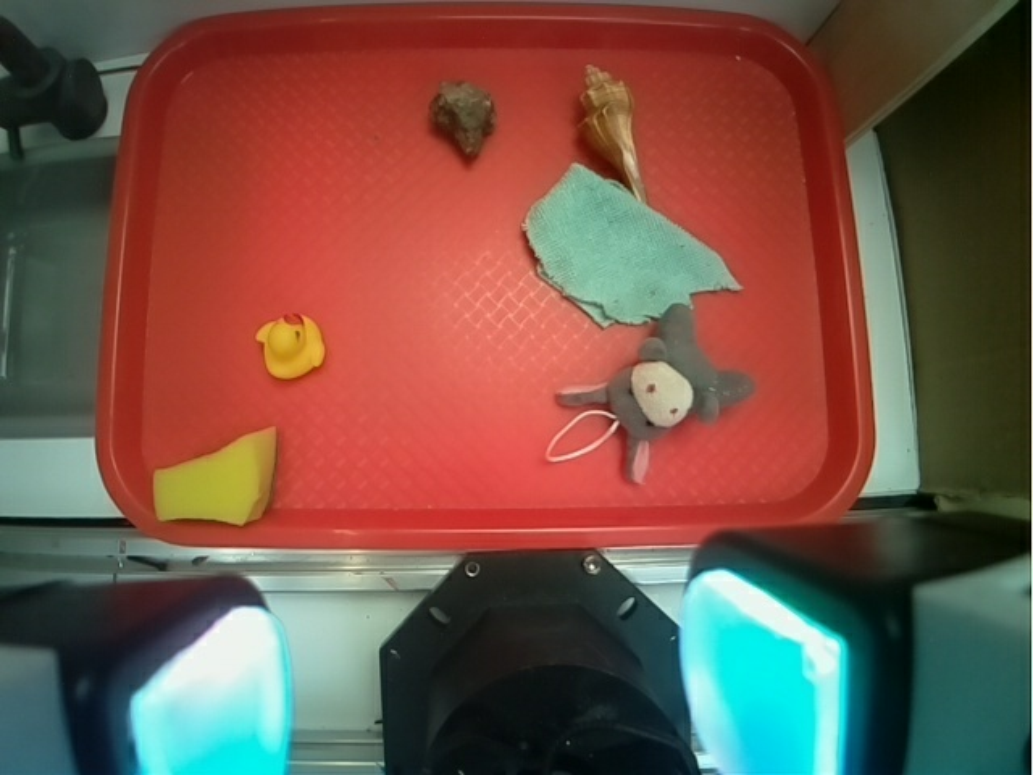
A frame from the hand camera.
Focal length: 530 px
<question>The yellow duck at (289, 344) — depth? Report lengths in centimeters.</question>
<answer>27.7 cm</answer>
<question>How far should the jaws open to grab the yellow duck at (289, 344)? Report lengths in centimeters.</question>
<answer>3.3 cm</answer>
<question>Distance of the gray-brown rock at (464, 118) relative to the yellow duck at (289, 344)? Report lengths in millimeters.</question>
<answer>150 mm</answer>
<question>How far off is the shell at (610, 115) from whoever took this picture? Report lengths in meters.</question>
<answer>0.277 m</answer>
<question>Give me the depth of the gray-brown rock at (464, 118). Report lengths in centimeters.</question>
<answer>27.7 cm</answer>
